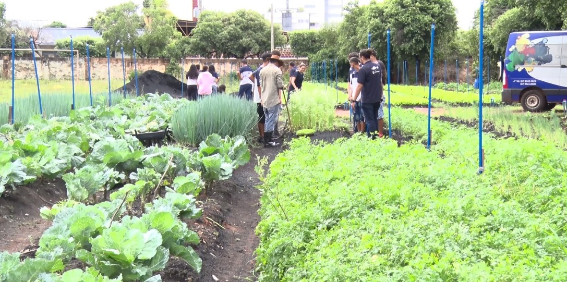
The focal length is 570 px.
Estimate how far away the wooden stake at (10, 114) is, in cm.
975.8
